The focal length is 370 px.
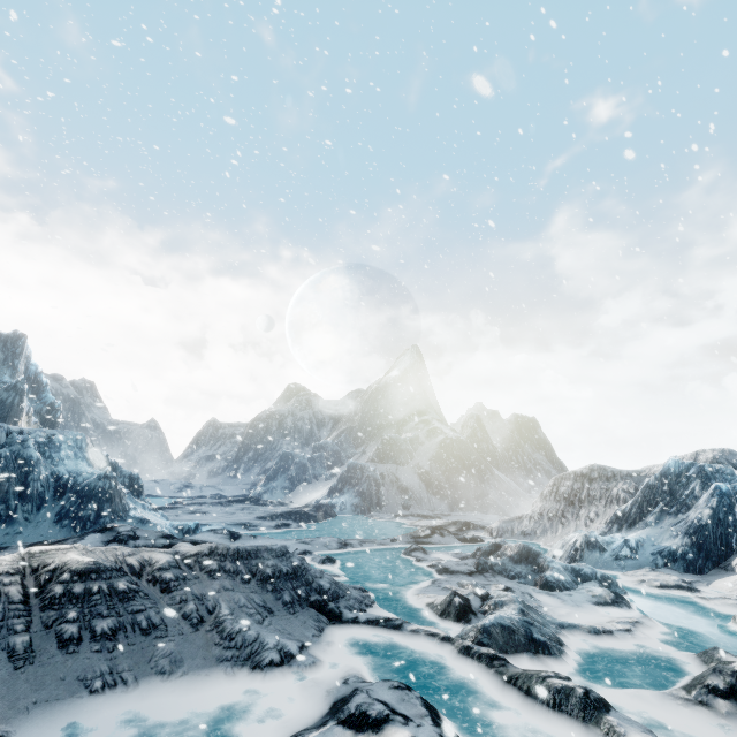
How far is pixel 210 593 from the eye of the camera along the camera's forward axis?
8.09 meters

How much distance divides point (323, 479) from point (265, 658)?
165ft

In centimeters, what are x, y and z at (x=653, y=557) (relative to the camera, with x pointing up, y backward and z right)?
(-827, -1609, 1245)

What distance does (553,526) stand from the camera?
2484 centimetres

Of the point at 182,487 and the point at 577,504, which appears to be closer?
the point at 577,504

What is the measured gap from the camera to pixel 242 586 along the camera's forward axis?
8531 millimetres

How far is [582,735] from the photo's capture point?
505 cm

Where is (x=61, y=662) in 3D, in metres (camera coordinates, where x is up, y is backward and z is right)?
(-4.58, -5.74, -4.78)

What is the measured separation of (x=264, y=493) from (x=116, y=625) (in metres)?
45.4

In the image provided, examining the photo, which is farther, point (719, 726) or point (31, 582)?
point (31, 582)

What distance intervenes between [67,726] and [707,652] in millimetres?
11075

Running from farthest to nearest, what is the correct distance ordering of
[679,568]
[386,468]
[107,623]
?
1. [386,468]
2. [679,568]
3. [107,623]

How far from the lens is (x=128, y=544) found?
540 inches

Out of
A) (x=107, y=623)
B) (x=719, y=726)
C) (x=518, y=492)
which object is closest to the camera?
(x=719, y=726)

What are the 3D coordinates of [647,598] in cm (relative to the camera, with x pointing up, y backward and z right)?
(-774, -1242, 941)

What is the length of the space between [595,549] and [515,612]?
10.9m

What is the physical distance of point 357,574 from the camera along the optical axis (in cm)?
1462

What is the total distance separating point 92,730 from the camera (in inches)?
192

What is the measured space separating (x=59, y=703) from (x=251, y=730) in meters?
2.74

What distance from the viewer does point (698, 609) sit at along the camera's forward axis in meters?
11.3

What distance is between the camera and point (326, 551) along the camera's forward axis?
17641mm

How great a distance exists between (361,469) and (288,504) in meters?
9.70

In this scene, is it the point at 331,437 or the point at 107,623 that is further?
the point at 331,437
